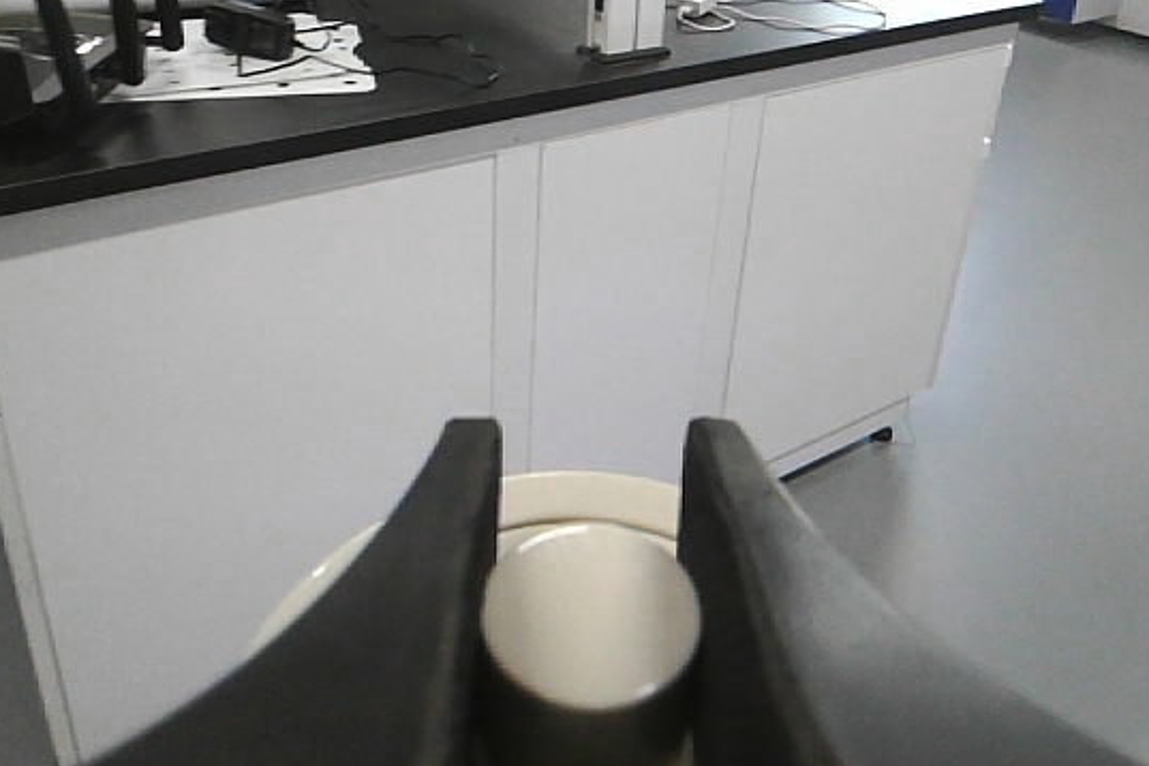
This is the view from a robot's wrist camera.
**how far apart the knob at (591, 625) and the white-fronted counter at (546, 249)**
44.9 inches.

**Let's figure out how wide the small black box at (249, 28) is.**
2.2 inches.

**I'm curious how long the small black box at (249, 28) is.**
4.0 inches.

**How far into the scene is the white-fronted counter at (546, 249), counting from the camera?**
48.5 inches.

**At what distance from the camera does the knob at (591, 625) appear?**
3.7 inches.

